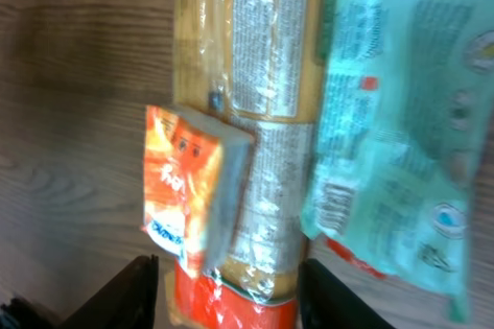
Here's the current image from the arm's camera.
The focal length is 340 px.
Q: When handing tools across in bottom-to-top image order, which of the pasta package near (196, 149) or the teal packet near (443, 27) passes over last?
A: The teal packet
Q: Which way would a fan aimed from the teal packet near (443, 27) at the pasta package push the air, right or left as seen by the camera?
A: Left
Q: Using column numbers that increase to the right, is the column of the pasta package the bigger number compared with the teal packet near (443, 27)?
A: No
